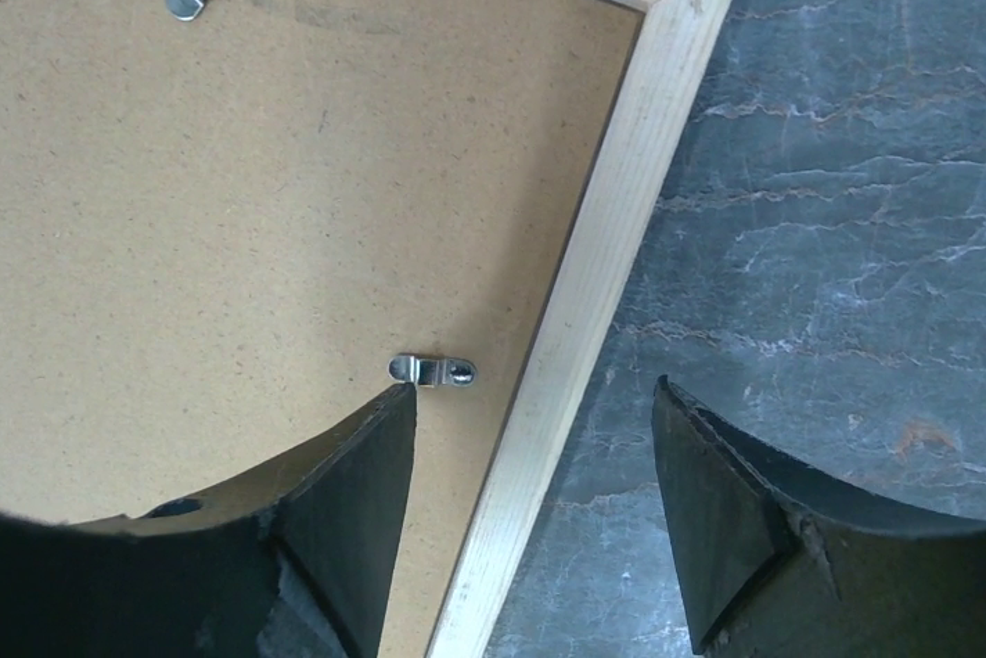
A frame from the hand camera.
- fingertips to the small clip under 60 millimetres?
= Yes.
